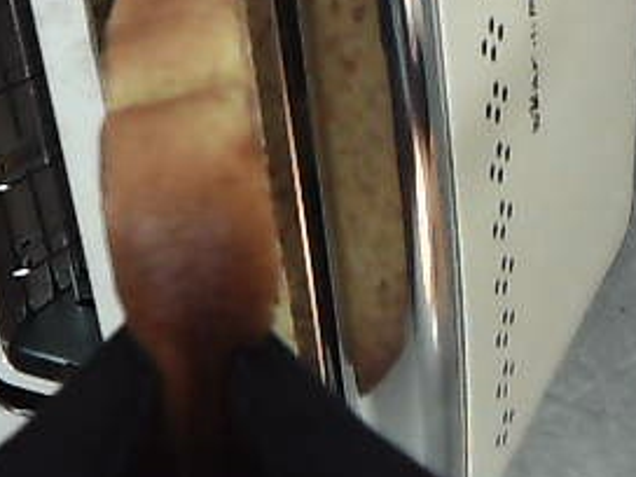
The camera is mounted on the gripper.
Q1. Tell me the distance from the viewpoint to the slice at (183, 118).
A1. 0.110 m.

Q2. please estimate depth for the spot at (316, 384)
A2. 0.110 m.

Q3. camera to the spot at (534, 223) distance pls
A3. 0.251 m.

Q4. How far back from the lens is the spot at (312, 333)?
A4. 0.214 m.

